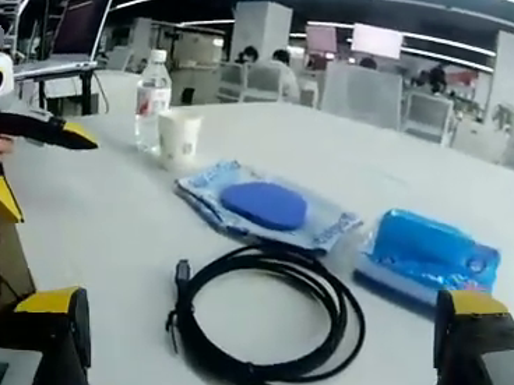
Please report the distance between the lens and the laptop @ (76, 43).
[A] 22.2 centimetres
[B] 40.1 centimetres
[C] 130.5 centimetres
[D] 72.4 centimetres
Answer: [D]
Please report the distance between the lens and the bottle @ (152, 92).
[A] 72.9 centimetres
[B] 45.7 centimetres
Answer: [B]
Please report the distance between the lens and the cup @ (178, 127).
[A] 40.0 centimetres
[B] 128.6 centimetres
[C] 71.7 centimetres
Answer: [A]
